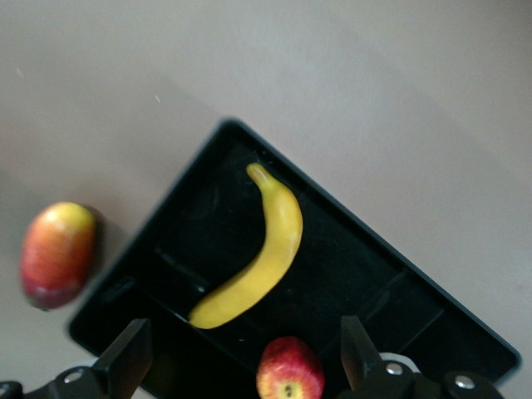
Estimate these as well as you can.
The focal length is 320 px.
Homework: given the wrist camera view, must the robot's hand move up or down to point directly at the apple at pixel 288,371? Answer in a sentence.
In the camera picture, the vertical way to aim at the apple at pixel 288,371 is down.

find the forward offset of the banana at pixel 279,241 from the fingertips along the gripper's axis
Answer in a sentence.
The axial distance from the jaws to the banana at pixel 279,241 is 0.154 meters.

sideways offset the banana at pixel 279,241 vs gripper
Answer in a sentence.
I need to move sideways to line up with the banana at pixel 279,241, and the move is 0.021 meters to the right.

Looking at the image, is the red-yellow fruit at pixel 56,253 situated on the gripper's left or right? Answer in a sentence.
The red-yellow fruit at pixel 56,253 lies to the gripper's left.

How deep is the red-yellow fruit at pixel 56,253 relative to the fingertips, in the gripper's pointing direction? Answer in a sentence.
In the pointing direction, the distance still to close between the jaws and the red-yellow fruit at pixel 56,253 is 0.153 meters.

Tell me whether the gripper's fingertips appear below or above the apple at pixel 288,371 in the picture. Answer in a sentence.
In the picture, the gripper's fingertips are above the apple at pixel 288,371.

